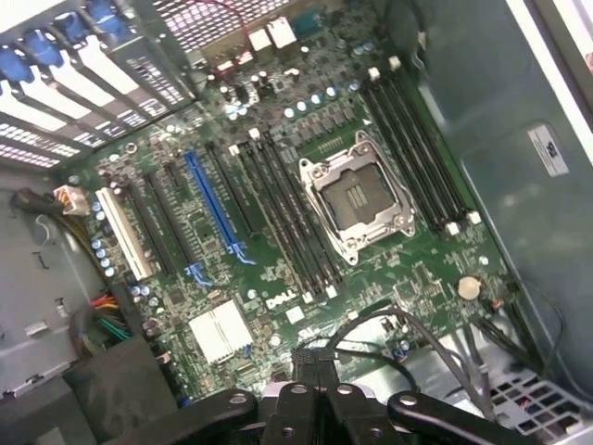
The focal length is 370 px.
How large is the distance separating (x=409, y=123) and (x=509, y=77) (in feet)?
0.367

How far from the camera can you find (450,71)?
0.270 meters

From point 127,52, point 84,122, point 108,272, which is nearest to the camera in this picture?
point 127,52

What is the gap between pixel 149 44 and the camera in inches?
9.08

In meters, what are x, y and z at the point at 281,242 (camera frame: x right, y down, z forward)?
(-0.013, 0.014, 0.321)

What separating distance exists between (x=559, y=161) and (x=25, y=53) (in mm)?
315

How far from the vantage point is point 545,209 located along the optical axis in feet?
0.771

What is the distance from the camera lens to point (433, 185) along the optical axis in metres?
0.319

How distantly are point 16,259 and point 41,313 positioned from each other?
4.2cm

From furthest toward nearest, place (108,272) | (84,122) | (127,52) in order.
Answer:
(108,272) → (84,122) → (127,52)

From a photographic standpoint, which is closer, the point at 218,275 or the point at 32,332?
the point at 32,332

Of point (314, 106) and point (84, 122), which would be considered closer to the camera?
point (84, 122)

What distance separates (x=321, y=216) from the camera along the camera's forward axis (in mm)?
314

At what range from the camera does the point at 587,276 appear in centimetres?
22.3

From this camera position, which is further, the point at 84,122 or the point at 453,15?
the point at 84,122

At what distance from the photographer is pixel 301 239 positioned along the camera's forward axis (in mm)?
322

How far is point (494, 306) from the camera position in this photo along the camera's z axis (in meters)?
0.301

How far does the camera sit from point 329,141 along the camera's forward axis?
1.063 ft

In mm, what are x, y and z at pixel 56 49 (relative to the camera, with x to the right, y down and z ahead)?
(-141, -105, 213)

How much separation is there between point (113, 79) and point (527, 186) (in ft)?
0.955

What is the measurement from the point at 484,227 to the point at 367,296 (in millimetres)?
119

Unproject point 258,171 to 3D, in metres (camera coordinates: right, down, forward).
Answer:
(-0.032, -0.048, 0.320)

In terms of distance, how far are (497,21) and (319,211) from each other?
0.585ft
